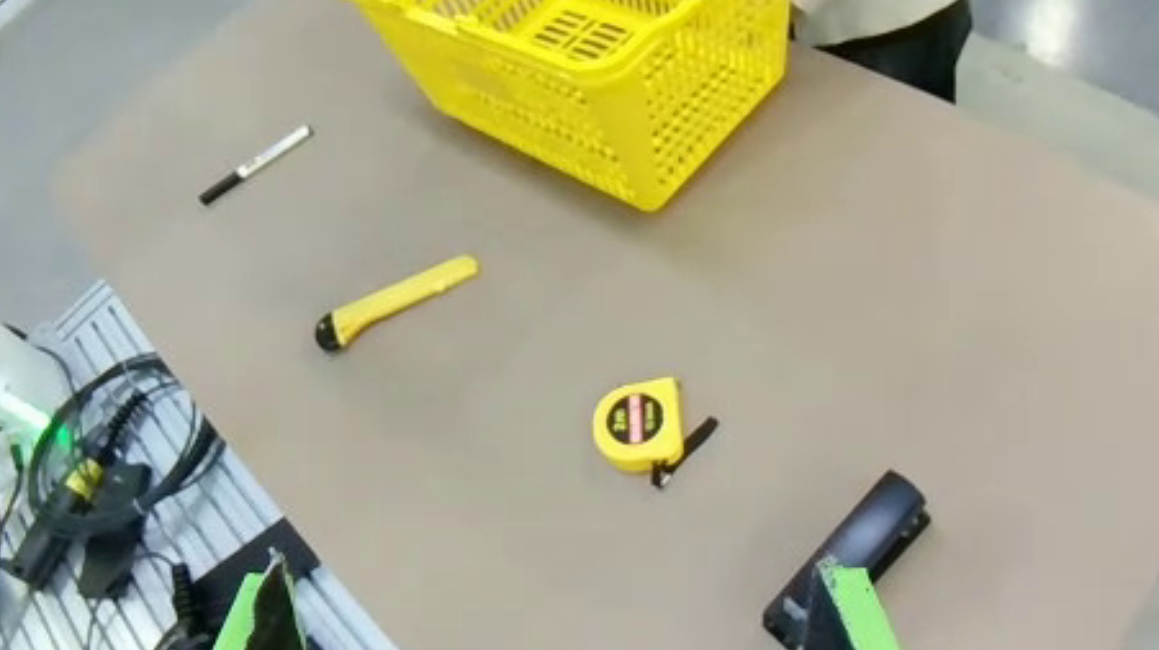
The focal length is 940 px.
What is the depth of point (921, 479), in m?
0.548
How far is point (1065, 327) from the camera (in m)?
0.571
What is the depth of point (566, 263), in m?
0.733
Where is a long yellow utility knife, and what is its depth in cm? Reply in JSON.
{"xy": [366, 312], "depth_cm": 74.9}
